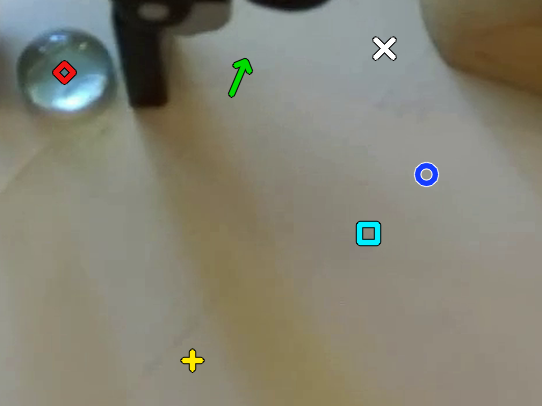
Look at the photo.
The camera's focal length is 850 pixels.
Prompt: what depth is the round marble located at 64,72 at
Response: 16.3 centimetres.

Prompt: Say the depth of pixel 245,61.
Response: 16.8 centimetres.

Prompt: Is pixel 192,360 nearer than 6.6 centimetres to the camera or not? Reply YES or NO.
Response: NO.

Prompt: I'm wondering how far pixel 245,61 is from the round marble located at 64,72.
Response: 3.6 centimetres.

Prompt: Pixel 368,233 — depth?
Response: 15.6 centimetres.

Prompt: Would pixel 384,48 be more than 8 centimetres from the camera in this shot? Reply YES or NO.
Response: YES.

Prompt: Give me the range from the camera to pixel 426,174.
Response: 16.0 centimetres.

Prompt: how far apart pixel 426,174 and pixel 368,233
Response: 1.6 centimetres.

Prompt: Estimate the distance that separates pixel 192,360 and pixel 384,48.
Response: 7.1 centimetres.

